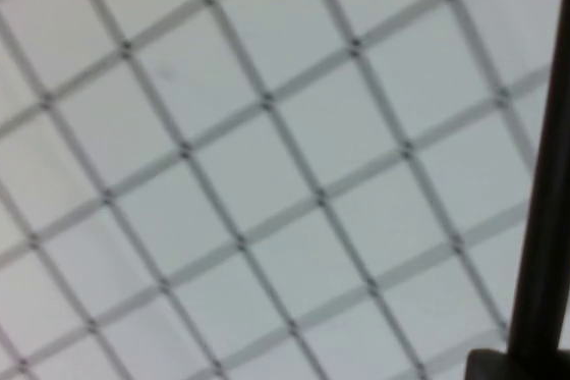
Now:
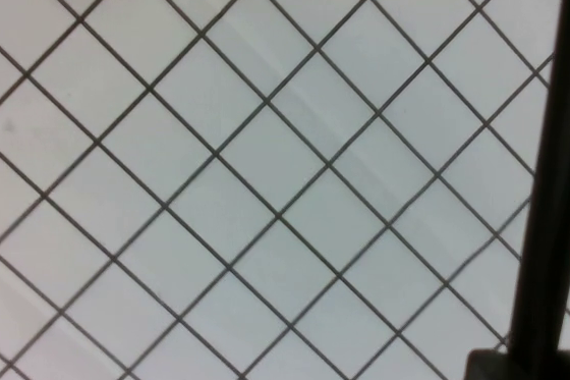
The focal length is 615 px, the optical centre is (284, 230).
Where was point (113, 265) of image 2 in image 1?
[239, 252]
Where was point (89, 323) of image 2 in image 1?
[199, 312]
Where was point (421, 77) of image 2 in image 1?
out of view
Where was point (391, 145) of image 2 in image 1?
out of view
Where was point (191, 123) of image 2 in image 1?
[386, 105]
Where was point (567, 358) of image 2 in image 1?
on the gripper
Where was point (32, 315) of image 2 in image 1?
[138, 285]
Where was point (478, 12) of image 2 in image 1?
out of view
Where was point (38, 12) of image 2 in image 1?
out of view
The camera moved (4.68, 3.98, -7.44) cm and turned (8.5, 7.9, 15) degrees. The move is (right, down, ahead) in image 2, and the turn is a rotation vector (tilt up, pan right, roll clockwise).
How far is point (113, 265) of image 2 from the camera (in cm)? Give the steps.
In image 1: (239, 252)
Lens distortion: small
Corrected for the turn = (239, 252) rotated by (-8.5, -7.9, -15) degrees = (171, 368)
Parallax in y = 368 − 265 = 103 px
Pixels from centre = 368 − 230 = 138 px
Depth = (focal length × move down − pixels from centre × move ahead) / parallax = (615 × 3.98 − 138 × (-7.44)) / 103 = (2447.7 − (-1026.72)) / 103 = 3474.42 / 103 = 33.7 cm
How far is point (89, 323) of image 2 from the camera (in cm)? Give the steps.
In image 1: (199, 312)
Lens distortion: small
Corrected for the turn = (199, 312) rotated by (-8.5, -7.9, -15) degrees = (145, 442)
Parallax in y = 442 − 323 = 119 px
Pixels from centre = 442 − 230 = 212 px
Depth = (focal length × move down − pixels from centre × move ahead) / parallax = (615 × 3.98 − 212 × (-7.44)) / 119 = (2447.7 − (-1577.28)) / 119 = 4024.98 / 119 = 33.8 cm
